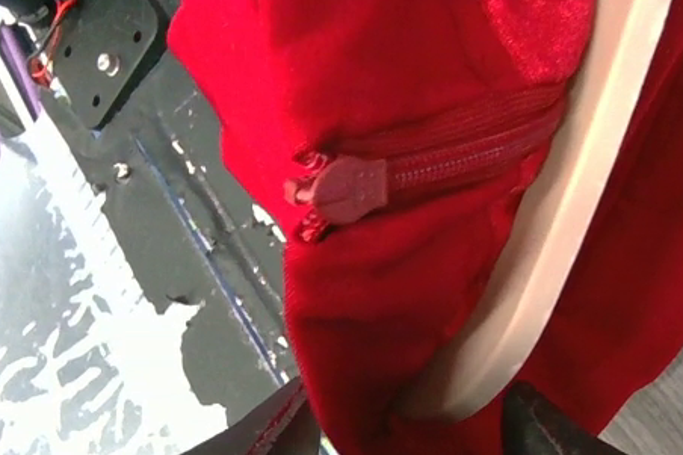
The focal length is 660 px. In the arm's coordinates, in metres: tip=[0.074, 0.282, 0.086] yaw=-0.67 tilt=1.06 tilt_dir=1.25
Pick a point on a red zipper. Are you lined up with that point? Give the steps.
Red zipper: at (422, 162)
Spot straight below the gripper: (527, 387)
Gap right in the image ≈ 0.030 m (measured parallel to the ground, though from here the point appears left of the landing spot)
Gap up in the image ≈ 0.036 m
Image right, in the arm's axes = (cos(yaw), sin(yaw)) = (cos(-0.67), sin(-0.67)) = (0.784, -0.621)
Image up, in the arm's axes = (-sin(yaw), cos(yaw)) = (0.621, 0.784)
Move = gap right × image right + gap up × image up = 0.030 × (0.784, -0.621) + 0.036 × (0.621, 0.784) = (0.046, 0.010) m
Target = tip + move = (0.074, 0.282) + (0.046, 0.010) = (0.120, 0.292) m
Length of the move = √(0.046² + 0.010²) = 0.047 m
Lined up (within 0.02 m)? 0.047 ≥ 0.02, so no
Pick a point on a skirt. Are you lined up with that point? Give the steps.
Skirt: at (393, 292)
Spot straight below the gripper: (527, 387)
Gap right in the image ≈ 0.020 m (measured parallel to the ground, though from here the point appears left of the landing spot)
Gap up in the image ≈ 0.018 m
Image right, in the arm's axes = (cos(yaw), sin(yaw)) = (cos(-0.67), sin(-0.67)) = (0.784, -0.621)
Image up, in the arm's axes = (-sin(yaw), cos(yaw)) = (0.621, 0.784)
Move = gap right × image right + gap up × image up = 0.020 × (0.784, -0.621) + 0.018 × (0.621, 0.784) = (0.027, 0.002) m
Target = tip + move = (0.074, 0.282) + (0.027, 0.002) = (0.101, 0.284) m
Length of the move = √(0.027² + 0.002²) = 0.027 m
Lined up (within 0.02 m)? 0.027 ≥ 0.02, so no
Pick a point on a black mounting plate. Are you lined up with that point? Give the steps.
Black mounting plate: at (111, 32)
Spot straight below the gripper: (527, 387)
Gap right in the image ≈ -0.207 m
Gap up in the image ≈ 0.171 m
Image right, in the arm's axes = (cos(yaw), sin(yaw)) = (cos(-0.67), sin(-0.67)) = (0.784, -0.621)
Image up, in the arm's axes = (-sin(yaw), cos(yaw)) = (0.621, 0.784)
Move = gap right × image right + gap up × image up = -0.207 × (0.784, -0.621) + 0.171 × (0.621, 0.784) = (-0.056, 0.263) m
Target = tip + move = (0.074, 0.282) + (-0.056, 0.263) = (0.018, 0.545) m
Length of the move = √((-0.056)² + 0.263²) = 0.269 m
Lined up (within 0.02 m)? 0.269 ≥ 0.02, so no
